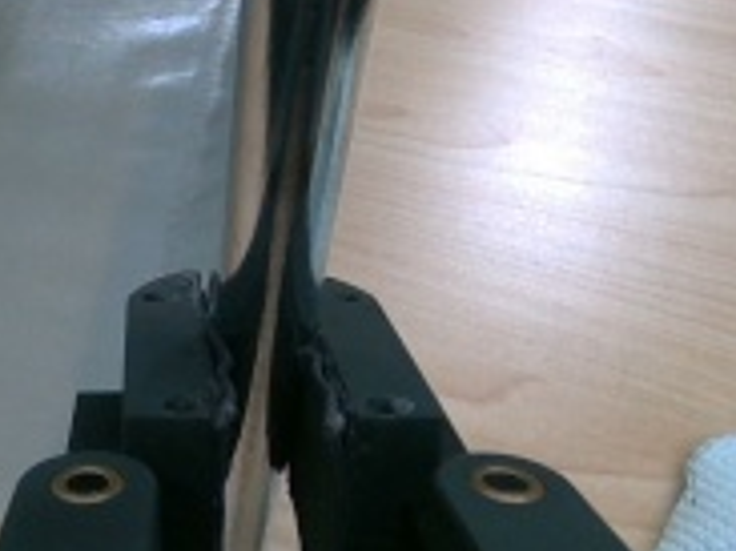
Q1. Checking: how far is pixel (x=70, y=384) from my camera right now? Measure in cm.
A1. about 18.8 centimeters

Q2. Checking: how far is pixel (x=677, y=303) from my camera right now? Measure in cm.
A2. about 24.8 centimeters

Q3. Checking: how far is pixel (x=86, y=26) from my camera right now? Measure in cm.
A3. about 29.4 centimeters

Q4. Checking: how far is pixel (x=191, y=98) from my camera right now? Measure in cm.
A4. about 27.4 centimeters

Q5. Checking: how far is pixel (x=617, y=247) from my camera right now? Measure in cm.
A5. about 26.0 centimeters

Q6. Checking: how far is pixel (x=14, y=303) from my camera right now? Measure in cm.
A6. about 20.1 centimeters

